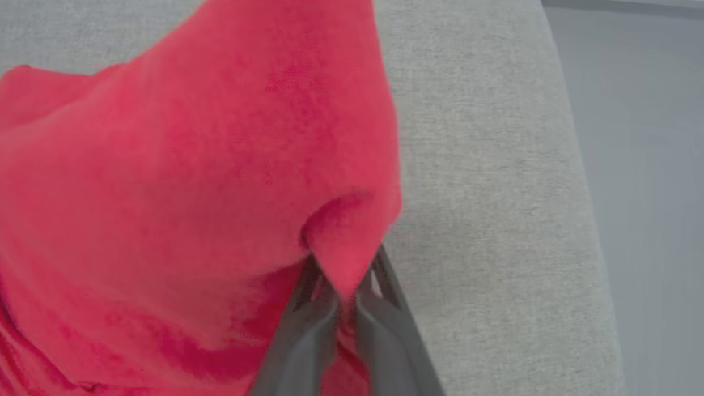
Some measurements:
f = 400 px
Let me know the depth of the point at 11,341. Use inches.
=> 6 in.
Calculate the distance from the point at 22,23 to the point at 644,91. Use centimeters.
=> 84 cm.
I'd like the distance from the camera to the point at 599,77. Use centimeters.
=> 68 cm.
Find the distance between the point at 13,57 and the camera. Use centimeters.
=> 22 cm.
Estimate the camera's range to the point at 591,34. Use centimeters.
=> 70 cm.
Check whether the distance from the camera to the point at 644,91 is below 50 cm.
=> No.
